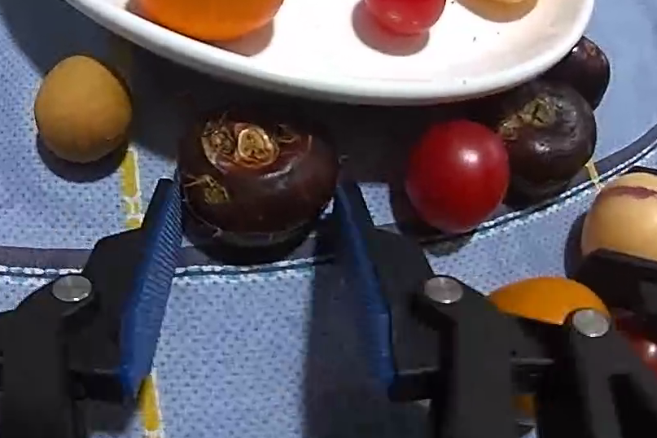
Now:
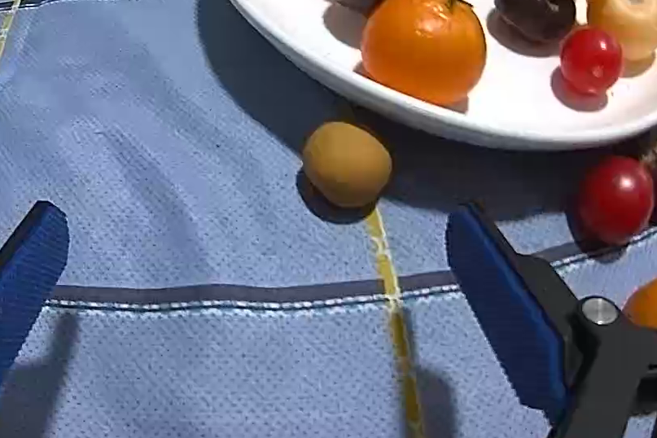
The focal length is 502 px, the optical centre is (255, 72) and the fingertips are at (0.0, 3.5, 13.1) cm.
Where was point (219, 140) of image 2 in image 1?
out of view
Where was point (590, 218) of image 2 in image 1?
[417, 195]
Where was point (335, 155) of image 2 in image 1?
[62, 98]
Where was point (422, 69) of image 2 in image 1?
out of view
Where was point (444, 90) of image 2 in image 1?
[220, 23]
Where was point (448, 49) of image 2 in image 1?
out of view
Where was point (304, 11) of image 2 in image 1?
out of view
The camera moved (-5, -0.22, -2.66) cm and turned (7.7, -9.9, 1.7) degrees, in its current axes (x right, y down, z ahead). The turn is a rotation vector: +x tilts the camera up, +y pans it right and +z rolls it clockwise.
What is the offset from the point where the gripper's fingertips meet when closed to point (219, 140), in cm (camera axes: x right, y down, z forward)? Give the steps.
Match in image 1: out of view, so can't triangulate
Depth by eye ≈ 18.5 cm
Right of the camera = (x − centre x) × depth / focal length = (219 − 255) × 18.5 / 502 = -1.3 cm
Down from the camera = (y − centre y) × depth / focal length = (140 − 72) × 18.5 / 502 = 2.5 cm
From the fingertips = (right, down, depth) − fingertips = (-1.3, 2.5, 18.5) − (0.0, 3.5, 13.1) = (-1.3, -1.0, 5.4) cm
Is that point where the fingertips would close? no
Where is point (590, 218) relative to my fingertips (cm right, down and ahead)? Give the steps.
Match in image 1: (417, 195)
Lens distortion: too large to triangulate
Depth by eye ≈ 13.7 cm
Right of the camera ≈ 11.4 cm
Down from the camera ≈ 4.9 cm
From the fingertips = (right, down, depth) − fingertips = (11.4, 4.9, 13.7) − (0.0, 3.5, 13.1) = (11.4, 1.4, 0.6) cm
Is that point where the fingertips would close? no
